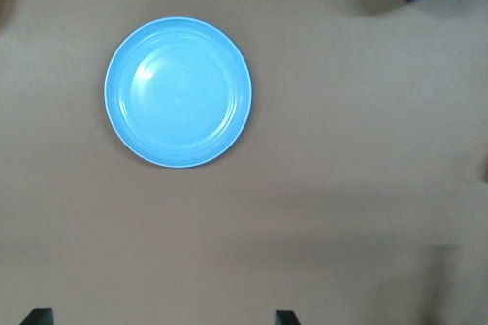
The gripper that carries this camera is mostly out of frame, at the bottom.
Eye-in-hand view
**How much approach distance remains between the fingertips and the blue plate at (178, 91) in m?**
The blue plate at (178, 91): 0.372 metres.

